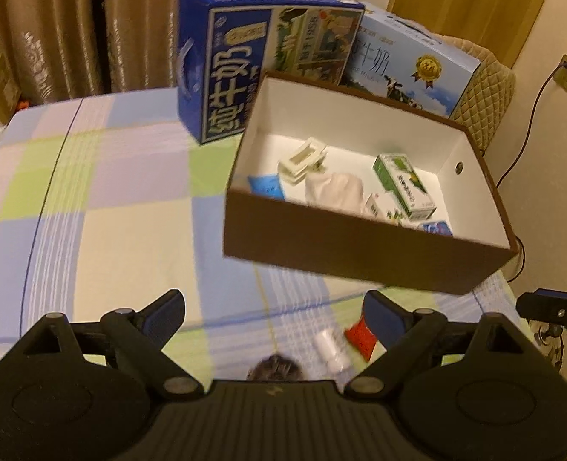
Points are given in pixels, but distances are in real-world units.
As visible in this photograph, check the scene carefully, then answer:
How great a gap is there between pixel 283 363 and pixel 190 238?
0.187 meters

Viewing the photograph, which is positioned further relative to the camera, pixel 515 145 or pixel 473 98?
pixel 515 145

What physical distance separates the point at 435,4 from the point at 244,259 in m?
0.674

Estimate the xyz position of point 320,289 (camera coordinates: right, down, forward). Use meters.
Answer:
(0.043, 0.069, 0.369)

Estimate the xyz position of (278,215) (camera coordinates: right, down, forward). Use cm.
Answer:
(-0.4, -1.4, 29.3)

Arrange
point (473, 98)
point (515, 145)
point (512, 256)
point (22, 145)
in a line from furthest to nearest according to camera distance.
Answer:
1. point (515, 145)
2. point (473, 98)
3. point (22, 145)
4. point (512, 256)

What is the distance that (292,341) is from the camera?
327 millimetres

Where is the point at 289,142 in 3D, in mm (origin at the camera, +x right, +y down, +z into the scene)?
(9, -144, 510)

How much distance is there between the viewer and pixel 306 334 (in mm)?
336

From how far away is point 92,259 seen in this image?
1.077ft

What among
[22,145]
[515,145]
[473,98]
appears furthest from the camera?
[515,145]

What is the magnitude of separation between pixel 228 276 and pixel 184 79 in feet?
0.964

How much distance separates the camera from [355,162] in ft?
1.680

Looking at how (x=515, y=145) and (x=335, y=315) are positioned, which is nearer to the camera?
(x=335, y=315)

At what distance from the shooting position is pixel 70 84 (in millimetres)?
1158

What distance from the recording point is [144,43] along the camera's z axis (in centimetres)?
117.5

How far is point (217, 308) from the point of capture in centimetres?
33.1

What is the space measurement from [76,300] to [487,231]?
522mm

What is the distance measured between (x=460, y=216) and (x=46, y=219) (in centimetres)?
60.7

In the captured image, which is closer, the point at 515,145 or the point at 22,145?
the point at 22,145

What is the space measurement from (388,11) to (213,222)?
569mm

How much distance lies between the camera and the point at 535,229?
72.1cm

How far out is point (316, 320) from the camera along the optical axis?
0.347m
